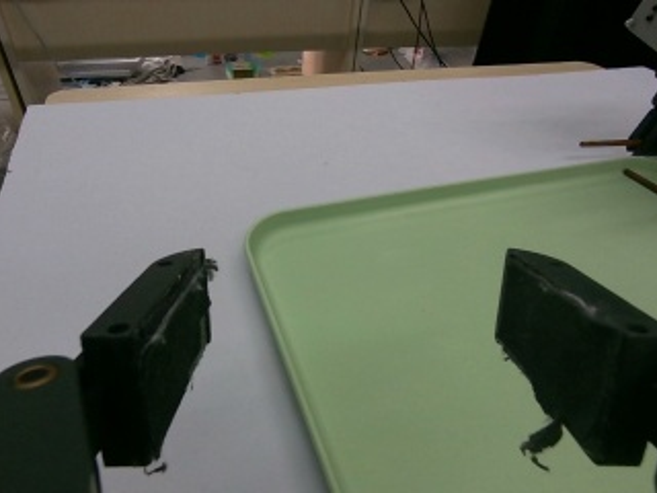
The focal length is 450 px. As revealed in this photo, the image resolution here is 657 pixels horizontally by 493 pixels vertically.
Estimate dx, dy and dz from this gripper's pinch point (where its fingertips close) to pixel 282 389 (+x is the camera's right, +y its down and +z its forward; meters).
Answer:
(-0.029, 0.060, 0.096)

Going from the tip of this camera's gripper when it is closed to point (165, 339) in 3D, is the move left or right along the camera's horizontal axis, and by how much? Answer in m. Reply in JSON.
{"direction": "left", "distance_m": 0.035}

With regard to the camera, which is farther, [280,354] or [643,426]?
[280,354]

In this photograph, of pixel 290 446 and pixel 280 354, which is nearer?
pixel 290 446

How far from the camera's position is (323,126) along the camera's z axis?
42.6 cm

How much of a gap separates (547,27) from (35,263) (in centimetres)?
133.5

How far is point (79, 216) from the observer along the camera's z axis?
0.965 ft

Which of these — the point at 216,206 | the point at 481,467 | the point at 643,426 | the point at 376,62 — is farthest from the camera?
the point at 376,62

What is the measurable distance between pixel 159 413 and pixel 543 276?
0.077 meters

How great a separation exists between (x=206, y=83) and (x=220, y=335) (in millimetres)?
411

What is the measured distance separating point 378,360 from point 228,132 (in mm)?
267

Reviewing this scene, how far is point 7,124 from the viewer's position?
1745 mm

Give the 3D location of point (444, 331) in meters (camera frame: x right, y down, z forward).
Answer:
(0.062, 0.046, 0.240)

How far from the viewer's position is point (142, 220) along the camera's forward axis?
0.296 metres

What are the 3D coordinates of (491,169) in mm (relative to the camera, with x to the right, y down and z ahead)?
(140, -66, 384)

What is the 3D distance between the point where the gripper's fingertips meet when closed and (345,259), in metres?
0.164

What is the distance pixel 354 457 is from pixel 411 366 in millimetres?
55

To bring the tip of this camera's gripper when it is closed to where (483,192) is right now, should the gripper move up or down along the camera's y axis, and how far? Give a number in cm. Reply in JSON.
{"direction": "up", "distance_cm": 4.9}

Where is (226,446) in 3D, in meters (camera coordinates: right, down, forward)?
(-0.043, 0.084, 0.186)

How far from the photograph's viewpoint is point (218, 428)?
192 mm

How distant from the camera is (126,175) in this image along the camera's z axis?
336 millimetres

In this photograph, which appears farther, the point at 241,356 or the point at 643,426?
the point at 241,356

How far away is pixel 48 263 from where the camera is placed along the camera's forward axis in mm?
258

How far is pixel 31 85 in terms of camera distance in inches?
60.06

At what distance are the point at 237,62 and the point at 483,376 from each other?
1.749 metres

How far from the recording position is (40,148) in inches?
14.13

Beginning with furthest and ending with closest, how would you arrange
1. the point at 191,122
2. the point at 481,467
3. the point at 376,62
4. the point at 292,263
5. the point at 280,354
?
the point at 376,62
the point at 191,122
the point at 292,263
the point at 280,354
the point at 481,467
